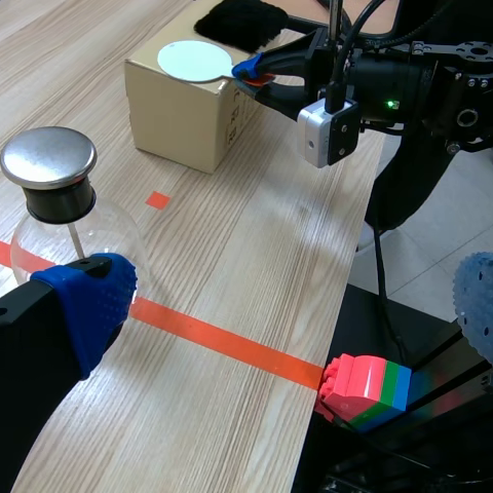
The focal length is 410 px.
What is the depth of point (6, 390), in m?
0.069
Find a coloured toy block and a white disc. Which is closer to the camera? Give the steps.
Coloured toy block: pixel (349, 390), depth: about 28.9 cm
White disc: pixel (188, 61), depth: about 38.3 cm
Comparison: 28.9 < 38.3
Answer: coloured toy block
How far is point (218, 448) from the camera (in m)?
0.291
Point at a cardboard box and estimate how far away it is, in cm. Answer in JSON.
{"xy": [185, 122], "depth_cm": 40.2}
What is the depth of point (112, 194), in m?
0.410
